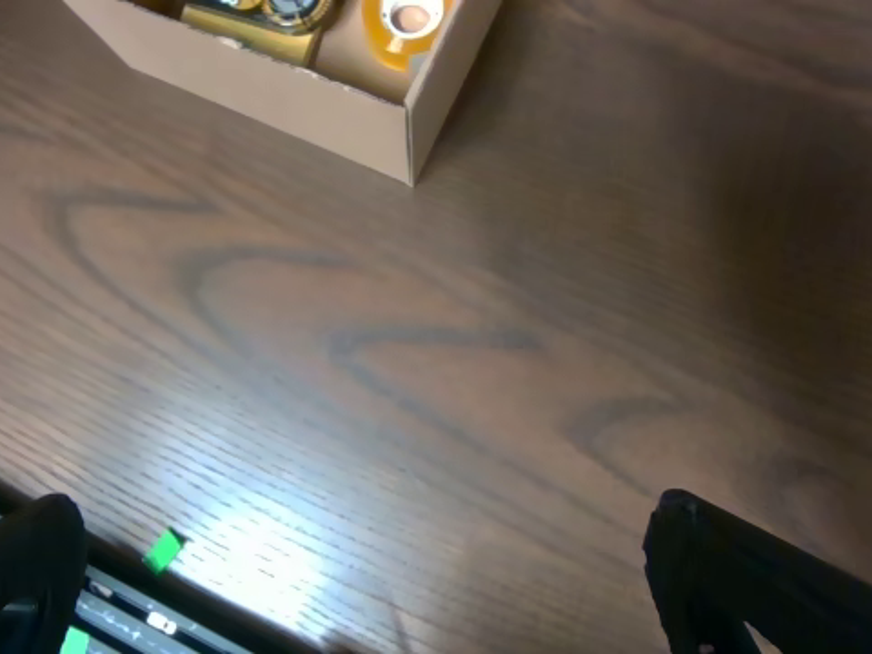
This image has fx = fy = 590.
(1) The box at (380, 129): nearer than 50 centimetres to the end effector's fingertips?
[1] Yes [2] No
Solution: 1
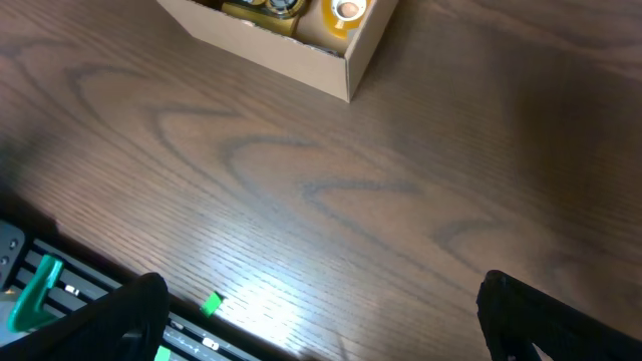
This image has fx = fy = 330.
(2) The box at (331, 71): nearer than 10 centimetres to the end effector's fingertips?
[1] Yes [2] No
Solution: 2
